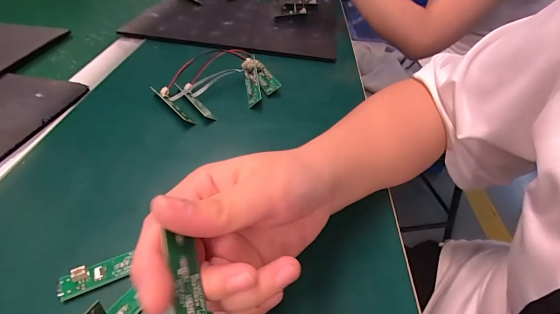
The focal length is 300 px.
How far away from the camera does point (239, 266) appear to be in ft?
0.438

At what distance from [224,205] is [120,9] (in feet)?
3.800

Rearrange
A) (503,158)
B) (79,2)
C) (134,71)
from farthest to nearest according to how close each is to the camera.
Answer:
1. (79,2)
2. (134,71)
3. (503,158)

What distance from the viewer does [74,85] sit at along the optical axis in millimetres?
370

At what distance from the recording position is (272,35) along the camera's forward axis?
1.731ft

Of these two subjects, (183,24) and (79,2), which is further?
(79,2)

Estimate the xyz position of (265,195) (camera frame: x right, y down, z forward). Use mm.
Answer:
(-7, 18, 145)

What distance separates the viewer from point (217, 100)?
0.370 meters

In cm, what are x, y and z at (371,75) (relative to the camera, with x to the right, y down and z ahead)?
(22.1, -19.6, 72.8)

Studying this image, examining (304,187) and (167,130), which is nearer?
(304,187)

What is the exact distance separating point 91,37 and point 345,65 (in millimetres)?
412

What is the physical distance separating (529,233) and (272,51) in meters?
0.403

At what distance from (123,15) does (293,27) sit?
783 mm

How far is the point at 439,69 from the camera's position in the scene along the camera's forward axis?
12.00 inches

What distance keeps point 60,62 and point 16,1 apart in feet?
2.756

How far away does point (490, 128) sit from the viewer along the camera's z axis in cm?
23.6

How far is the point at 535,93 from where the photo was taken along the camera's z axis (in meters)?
0.208

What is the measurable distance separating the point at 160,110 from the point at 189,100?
3.5 centimetres

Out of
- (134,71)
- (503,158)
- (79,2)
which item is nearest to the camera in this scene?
(503,158)

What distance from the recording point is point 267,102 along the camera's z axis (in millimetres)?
378

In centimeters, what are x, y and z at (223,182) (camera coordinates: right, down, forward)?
(-2.9, 1.3, 15.6)

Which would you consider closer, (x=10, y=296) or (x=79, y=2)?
(x=10, y=296)

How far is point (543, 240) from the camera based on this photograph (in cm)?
17.7
